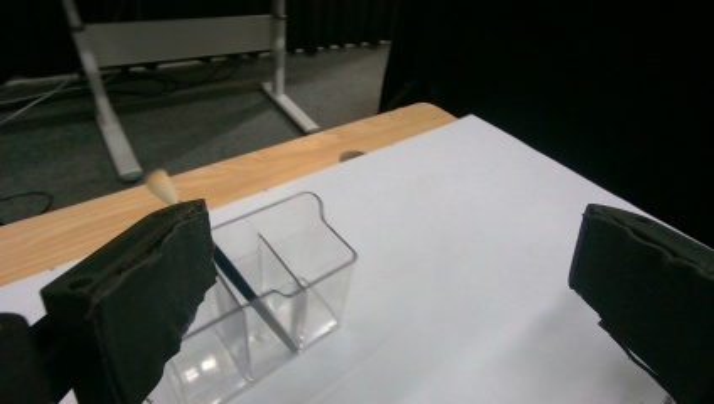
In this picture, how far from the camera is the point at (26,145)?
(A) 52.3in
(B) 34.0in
(A)
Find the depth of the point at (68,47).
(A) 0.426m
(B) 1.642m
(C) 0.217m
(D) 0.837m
(B)
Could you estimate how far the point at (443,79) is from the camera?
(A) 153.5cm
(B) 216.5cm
(A)
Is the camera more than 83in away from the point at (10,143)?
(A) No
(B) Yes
(A)
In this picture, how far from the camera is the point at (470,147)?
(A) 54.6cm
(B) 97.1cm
(A)
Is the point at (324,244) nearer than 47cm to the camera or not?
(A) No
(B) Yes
(B)
